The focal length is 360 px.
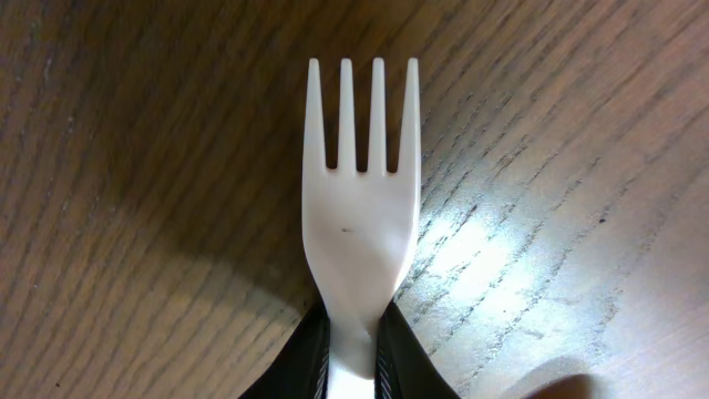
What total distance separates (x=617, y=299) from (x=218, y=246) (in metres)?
0.103

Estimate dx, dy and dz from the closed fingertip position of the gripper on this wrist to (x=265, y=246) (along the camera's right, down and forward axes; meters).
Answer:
(-0.021, -0.023, -0.008)

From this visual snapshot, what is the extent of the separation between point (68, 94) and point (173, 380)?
85 mm

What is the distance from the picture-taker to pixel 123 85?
0.071 metres

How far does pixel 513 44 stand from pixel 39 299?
130mm

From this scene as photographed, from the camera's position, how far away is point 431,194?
8.1 centimetres

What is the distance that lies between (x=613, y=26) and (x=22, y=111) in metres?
0.117

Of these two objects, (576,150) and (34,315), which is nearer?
(576,150)

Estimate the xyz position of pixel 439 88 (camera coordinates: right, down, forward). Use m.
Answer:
(0.017, -0.022, 0.071)

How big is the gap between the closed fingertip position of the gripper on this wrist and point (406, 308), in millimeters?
16

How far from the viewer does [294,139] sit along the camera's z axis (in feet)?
0.248

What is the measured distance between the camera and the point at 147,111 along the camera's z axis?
73 mm

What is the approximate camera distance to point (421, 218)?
8.4cm

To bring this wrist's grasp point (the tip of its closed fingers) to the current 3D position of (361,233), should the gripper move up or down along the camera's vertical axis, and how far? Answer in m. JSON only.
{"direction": "up", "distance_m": 0.027}

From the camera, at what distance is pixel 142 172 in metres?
0.079

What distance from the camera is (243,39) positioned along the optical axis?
6.8cm

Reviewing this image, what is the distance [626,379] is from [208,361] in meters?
0.124

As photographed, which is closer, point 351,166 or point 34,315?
point 351,166

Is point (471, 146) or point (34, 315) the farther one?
point (34, 315)

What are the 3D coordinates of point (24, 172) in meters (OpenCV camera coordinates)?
(-0.073, -0.006, 0.079)

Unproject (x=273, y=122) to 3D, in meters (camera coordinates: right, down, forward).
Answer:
(-0.016, -0.016, 0.074)

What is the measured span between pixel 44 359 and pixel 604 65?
6.34 inches

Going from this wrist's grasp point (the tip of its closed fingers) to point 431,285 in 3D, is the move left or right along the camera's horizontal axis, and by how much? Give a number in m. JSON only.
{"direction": "right", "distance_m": 0.021}

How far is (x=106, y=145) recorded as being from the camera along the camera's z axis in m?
0.077

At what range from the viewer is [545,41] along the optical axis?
0.067 meters
